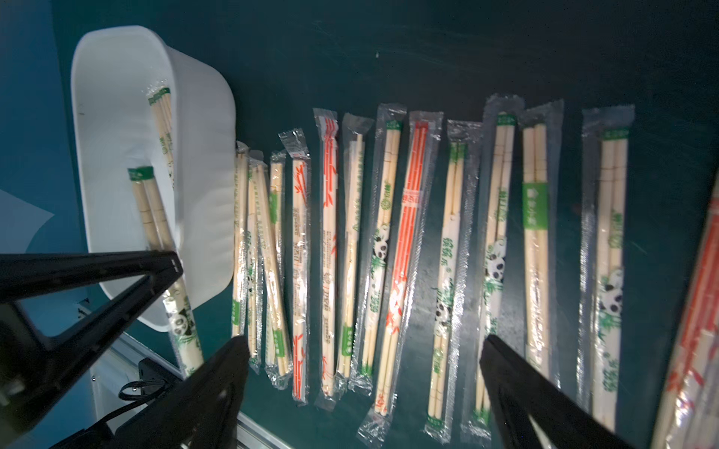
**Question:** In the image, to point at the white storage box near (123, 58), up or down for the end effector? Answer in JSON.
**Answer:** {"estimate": "up"}

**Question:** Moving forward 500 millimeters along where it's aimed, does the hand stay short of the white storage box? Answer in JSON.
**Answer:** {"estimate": false}

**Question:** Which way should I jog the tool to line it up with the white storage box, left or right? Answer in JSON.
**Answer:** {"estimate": "left"}

